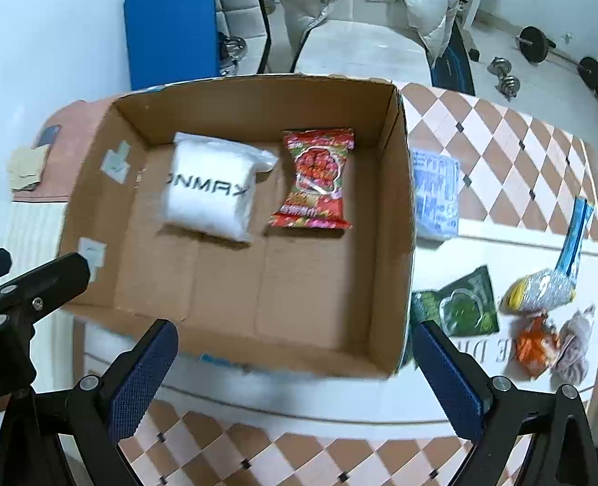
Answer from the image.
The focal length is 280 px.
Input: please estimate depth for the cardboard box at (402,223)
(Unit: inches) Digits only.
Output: 8.6
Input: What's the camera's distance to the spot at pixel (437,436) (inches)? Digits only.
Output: 9.9
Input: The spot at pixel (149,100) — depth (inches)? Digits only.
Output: 10.6
